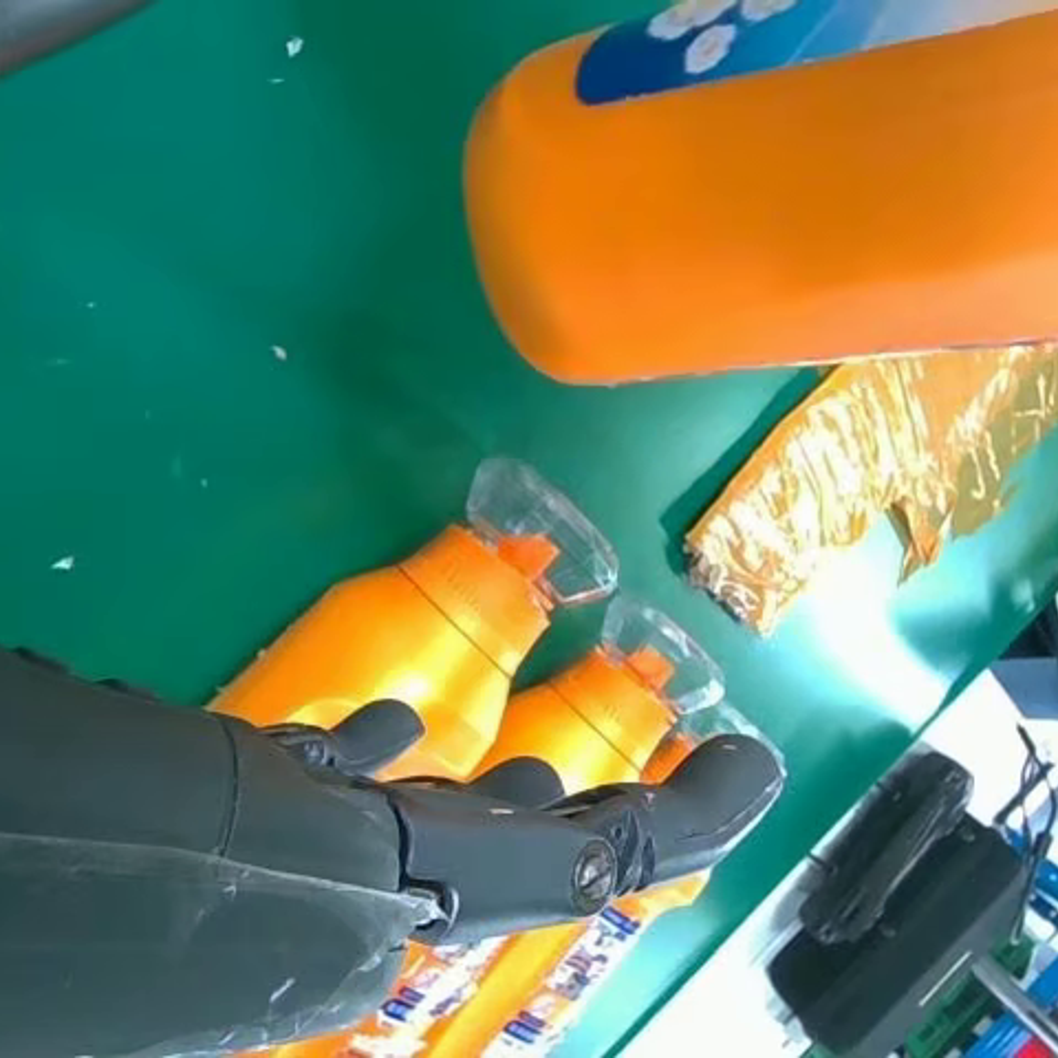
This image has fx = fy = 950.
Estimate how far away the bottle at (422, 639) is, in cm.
33.3
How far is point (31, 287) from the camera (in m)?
0.233
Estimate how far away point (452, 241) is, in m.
0.296
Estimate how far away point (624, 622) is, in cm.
42.9
